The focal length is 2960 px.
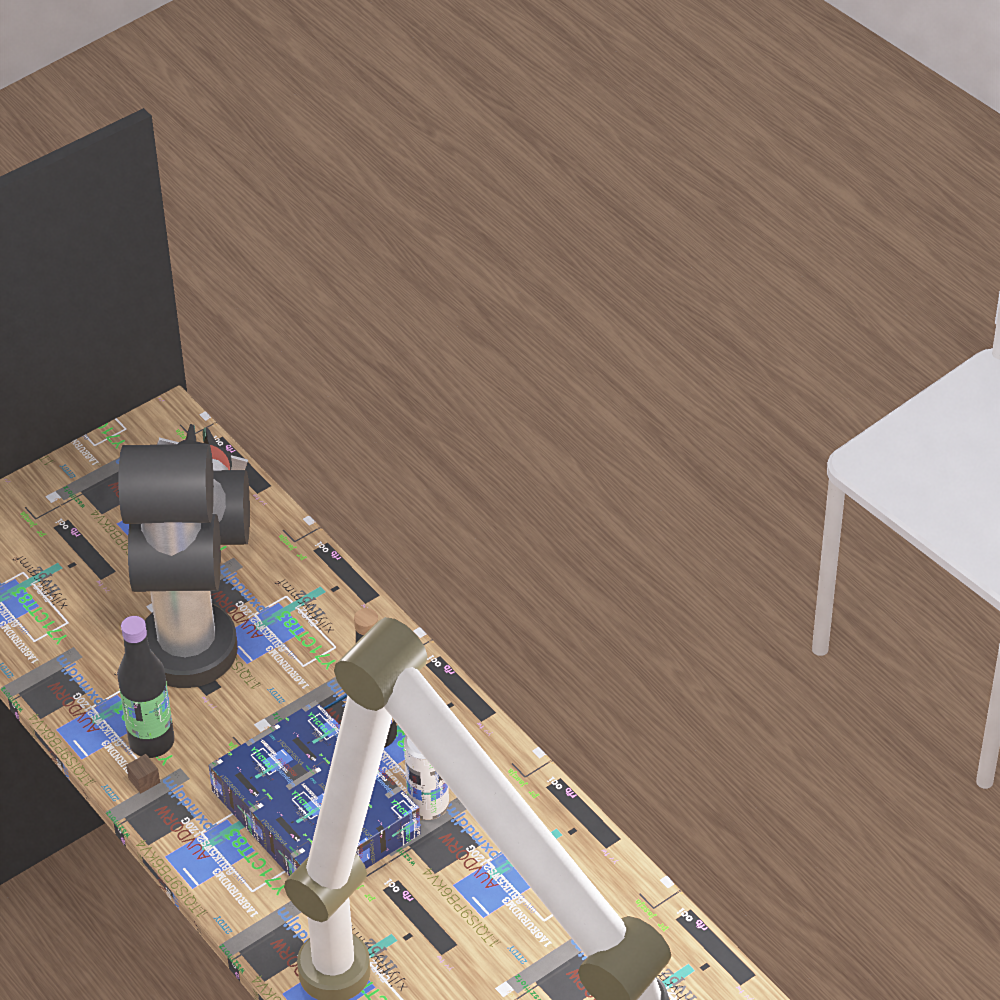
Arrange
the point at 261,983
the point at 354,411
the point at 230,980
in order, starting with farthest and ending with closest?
the point at 354,411 > the point at 230,980 > the point at 261,983

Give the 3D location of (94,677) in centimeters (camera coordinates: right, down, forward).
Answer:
(-53.9, 23.6, 394.0)

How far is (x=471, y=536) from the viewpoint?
17.277ft

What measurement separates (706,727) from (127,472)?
1.563 meters

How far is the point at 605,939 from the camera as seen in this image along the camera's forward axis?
9.944 ft

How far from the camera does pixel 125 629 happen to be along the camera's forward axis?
369.3 centimetres

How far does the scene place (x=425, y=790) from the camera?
12.216ft

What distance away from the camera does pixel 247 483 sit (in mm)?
3959

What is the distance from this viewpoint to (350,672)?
3.055 metres

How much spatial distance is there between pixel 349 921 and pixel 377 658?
589 millimetres

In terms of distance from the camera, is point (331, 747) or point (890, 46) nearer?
point (331, 747)

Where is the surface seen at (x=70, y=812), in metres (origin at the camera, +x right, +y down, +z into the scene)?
(-0.691, 0.503, 4.769)

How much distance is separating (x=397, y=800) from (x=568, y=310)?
2086mm

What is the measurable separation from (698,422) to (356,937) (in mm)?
2032

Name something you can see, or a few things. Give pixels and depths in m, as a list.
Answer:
- box (293, 788): 3.739 m
- cube (143, 773): 3.793 m

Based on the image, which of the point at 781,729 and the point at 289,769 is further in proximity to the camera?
the point at 781,729

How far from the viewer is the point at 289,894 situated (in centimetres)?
347.2

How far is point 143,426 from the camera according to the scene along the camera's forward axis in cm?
425.5
